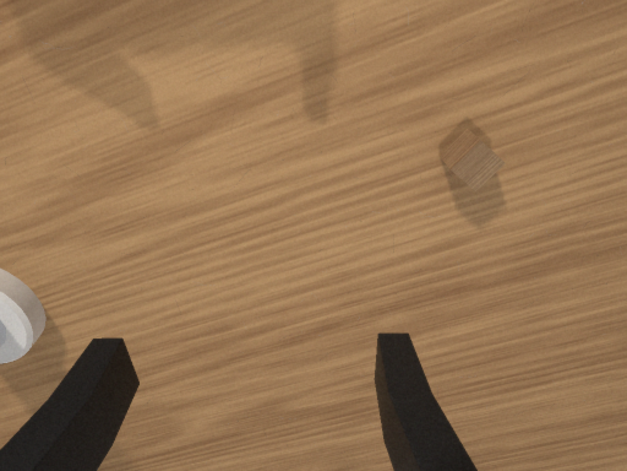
Operator: Where along the depth axis is point (497, 315), counting from the camera, in m? No need to be exact. Number only.
Robot: 0.32
Operator: What's the spatial distance between point (614, 193) and point (519, 12), in m? No need to be exact. Number only.
Robot: 0.14
Operator: Pick the farther one: point (519, 12) or point (614, 193).
Robot: point (614, 193)
